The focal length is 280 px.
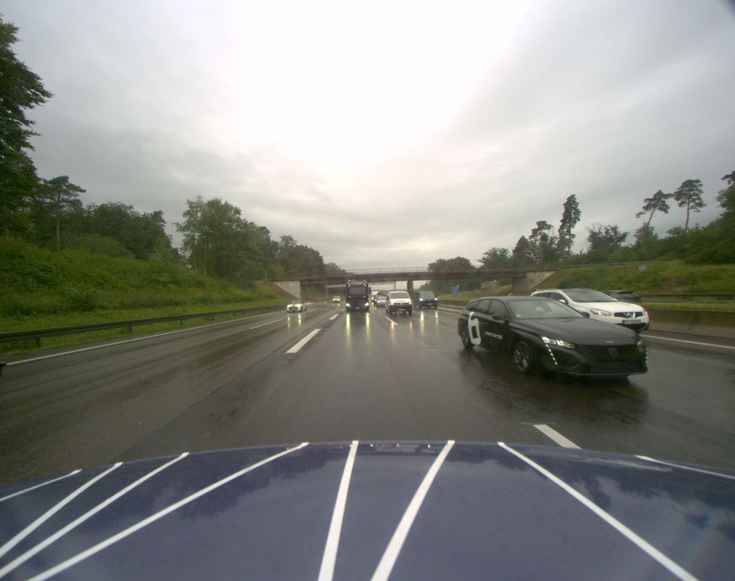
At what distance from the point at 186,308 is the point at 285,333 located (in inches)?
544

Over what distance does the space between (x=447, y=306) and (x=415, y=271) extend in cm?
2796

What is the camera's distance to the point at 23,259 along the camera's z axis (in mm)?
16578

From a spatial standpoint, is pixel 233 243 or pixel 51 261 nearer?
pixel 51 261

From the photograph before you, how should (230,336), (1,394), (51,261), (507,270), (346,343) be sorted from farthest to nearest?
(507,270), (51,261), (230,336), (346,343), (1,394)

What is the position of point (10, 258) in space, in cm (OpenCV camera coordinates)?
(-2100, -190, 1591)

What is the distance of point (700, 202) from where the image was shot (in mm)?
73619

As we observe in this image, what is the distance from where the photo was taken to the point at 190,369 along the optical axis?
6808 millimetres

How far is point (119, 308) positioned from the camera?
642 inches

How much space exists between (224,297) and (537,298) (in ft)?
91.9

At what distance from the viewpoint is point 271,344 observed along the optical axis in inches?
395

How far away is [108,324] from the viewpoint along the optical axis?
1400 cm

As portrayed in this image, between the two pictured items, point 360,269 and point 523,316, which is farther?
point 360,269

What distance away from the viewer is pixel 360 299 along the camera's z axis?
30514 mm

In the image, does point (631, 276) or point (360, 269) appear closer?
point (631, 276)

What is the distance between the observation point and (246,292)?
123 ft

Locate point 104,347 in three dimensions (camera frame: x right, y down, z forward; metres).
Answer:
(-9.81, 2.13, 10.12)

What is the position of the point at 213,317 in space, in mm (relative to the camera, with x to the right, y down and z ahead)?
(-11974, 2126, 21580)

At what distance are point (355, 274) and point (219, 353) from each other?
52.3 m

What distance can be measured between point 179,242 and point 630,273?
206 feet

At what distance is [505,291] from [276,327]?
71496 mm

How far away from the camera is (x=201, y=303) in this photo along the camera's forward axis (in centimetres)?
2495

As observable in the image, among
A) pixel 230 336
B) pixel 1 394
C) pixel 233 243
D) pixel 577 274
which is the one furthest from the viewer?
pixel 577 274
